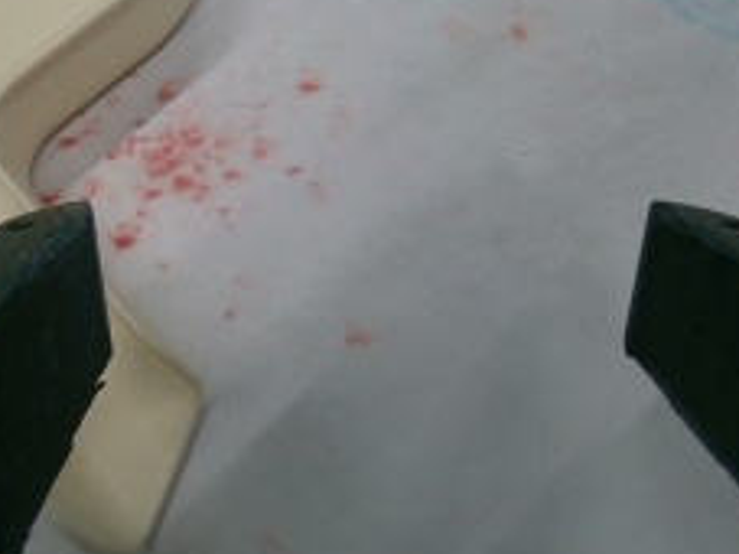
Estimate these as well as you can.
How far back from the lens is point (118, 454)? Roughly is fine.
Around 12 centimetres
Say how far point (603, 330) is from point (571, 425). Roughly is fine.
Around 2 centimetres
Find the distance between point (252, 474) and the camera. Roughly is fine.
Around 12 centimetres
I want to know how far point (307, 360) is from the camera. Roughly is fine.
Around 13 centimetres
